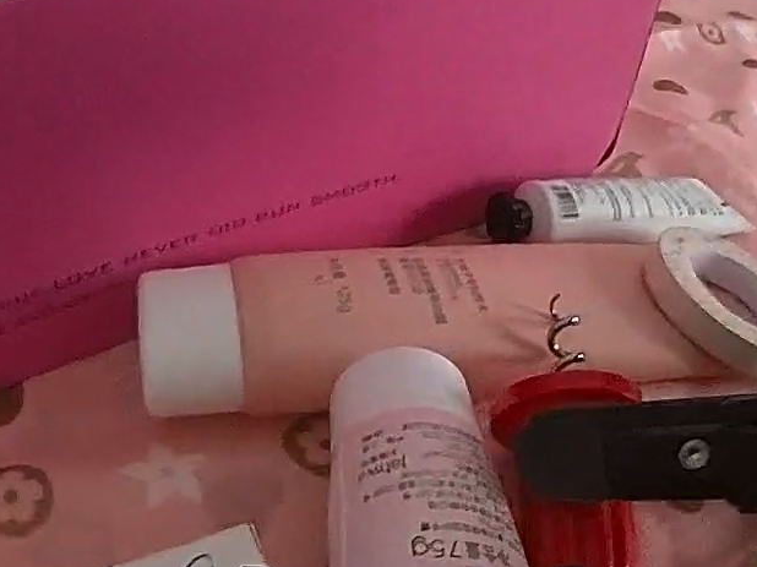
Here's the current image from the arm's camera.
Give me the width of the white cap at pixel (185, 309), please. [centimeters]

Somewhere near 2.3 centimeters.

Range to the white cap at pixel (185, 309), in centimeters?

The white cap at pixel (185, 309) sits about 16.8 centimeters away.

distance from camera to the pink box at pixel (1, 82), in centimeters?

It's 12.5 centimeters away.

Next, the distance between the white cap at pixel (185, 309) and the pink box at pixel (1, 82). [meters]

Around 0.067 meters, point to point.

